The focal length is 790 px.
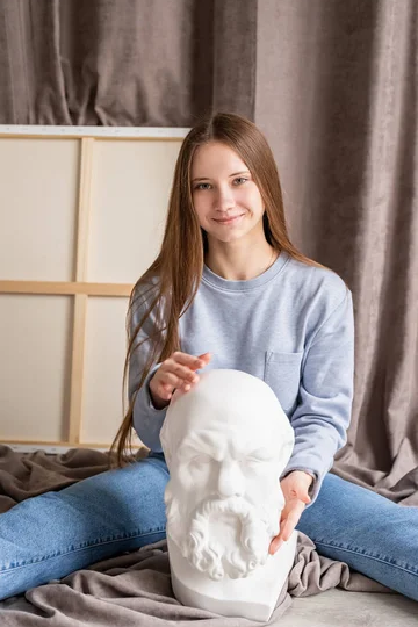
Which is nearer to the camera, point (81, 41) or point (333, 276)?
point (333, 276)

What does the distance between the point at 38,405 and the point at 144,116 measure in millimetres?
1047

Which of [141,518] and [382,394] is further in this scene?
[382,394]

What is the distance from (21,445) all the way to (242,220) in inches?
51.8

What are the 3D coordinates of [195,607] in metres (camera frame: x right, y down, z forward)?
(-0.02, 0.52, 1.39)

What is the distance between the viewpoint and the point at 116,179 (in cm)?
269

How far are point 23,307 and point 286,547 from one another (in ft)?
4.96

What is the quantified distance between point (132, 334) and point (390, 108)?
1268mm

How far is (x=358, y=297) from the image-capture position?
8.23 ft

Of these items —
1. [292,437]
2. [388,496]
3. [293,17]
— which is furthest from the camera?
[293,17]

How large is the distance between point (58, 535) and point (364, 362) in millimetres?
1303

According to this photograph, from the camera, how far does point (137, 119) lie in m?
2.70

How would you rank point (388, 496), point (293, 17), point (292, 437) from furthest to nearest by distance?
point (293, 17)
point (388, 496)
point (292, 437)

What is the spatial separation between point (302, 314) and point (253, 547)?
24.7 inches

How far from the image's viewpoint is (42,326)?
105 inches

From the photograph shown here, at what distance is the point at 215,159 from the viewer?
1.68 meters

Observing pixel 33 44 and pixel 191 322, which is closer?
pixel 191 322

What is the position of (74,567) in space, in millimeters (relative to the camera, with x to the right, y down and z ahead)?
(-264, 500, 1560)

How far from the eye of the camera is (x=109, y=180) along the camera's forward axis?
269 cm

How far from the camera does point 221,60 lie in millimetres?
2586

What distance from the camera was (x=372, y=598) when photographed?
155 centimetres

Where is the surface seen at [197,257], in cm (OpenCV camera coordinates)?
(-2, -13, 176)

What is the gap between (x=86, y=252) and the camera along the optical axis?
8.76 feet
